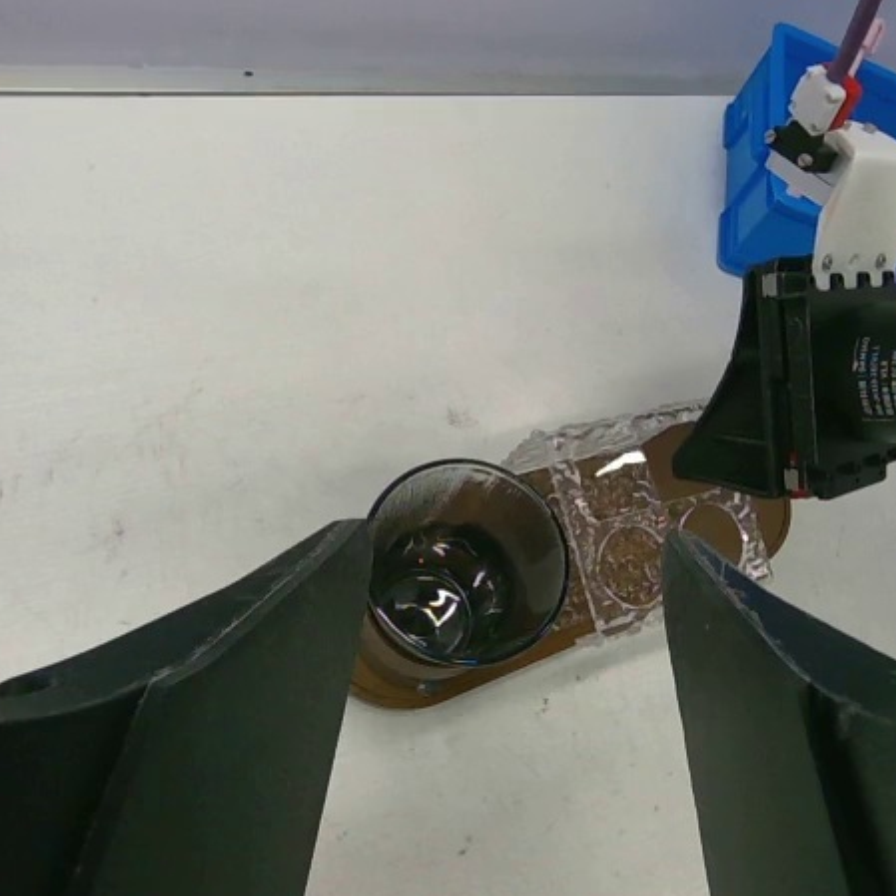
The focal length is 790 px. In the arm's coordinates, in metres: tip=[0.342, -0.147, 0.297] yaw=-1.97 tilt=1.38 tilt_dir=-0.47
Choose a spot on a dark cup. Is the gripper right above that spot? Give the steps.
Dark cup: at (469, 575)
Spot straight below the gripper: (340, 733)
Gap right in the picture ~ 0.041 m
Gap up in the picture ~ 0.061 m
Picture right, in the arm's axes = (cos(yaw), sin(yaw)) = (cos(-1.97), sin(-1.97)) = (-0.389, -0.921)
Picture up, in the arm's axes = (-sin(yaw), cos(yaw)) = (0.921, -0.389)
Move = gap right * picture right + gap up * picture up = 0.041 * (-0.389, -0.921) + 0.061 * (0.921, -0.389) = (0.040, -0.061) m
Target = tip + move = (0.342, -0.147) + (0.040, -0.061) = (0.382, -0.208) m
Distance to move = sqrt(0.040**2 + (-0.061)**2) = 0.073 m
Lined up (within 0.02 m)? 0.073 >= 0.02, so no
